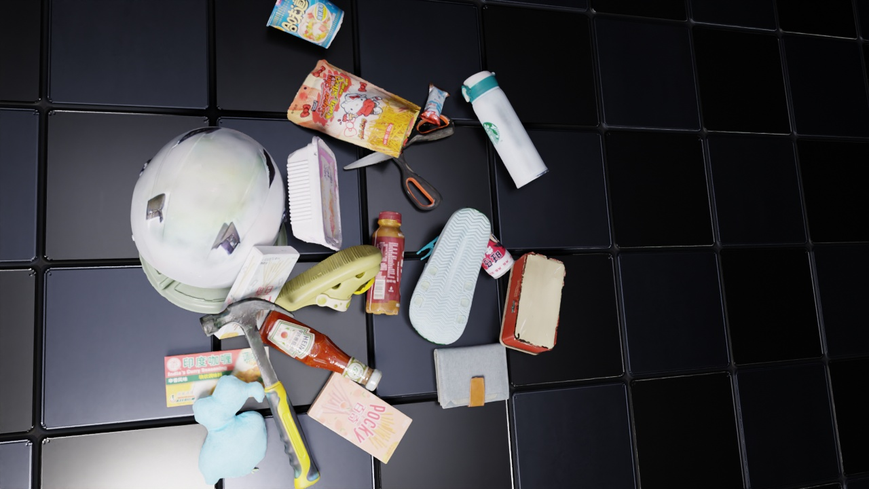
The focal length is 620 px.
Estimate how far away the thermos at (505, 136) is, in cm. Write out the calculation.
Edge pixels: (473, 74), (532, 181)
Actual size across the line of sight: about 22.8 cm
Size in pixels = sqrt((532 - 473)^2 + (181 - 74)^2) = 122 px
Distance = focal length * actual size / size in pixels = 620 * 22.8 / 122 = 115.9 cm
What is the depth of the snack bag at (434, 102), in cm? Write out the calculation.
Edge pixels: (438, 88), (428, 123)
Actual size across the line of sight: about 6.7 cm
Size in pixels = sqrt((438 - 428)^2 + (123 - 88)^2) = 36 px
Distance = focal length * actual size / size in pixels = 620 * 6.7 / 36 = 115.4 cm
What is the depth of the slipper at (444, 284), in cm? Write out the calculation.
Edge pixels: (468, 207), (431, 342)
Actual size across the line of sight: about 24.4 cm
Size in pixels = sqrt((468 - 431)^2 + (342 - 207)^2) = 140 px
Distance = focal length * actual size / size in pixels = 620 * 24.4 / 140 = 108.1 cm
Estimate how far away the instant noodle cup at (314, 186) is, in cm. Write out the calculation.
Edge pixels: (314, 136), (321, 245)
Actual size across the line of sight: about 17.9 cm
Size in pixels = sqrt((321 - 314)^2 + (245 - 136)^2) = 109 px
Distance = focal length * actual size / size in pixels = 620 * 17.9 / 109 = 101.8 cm
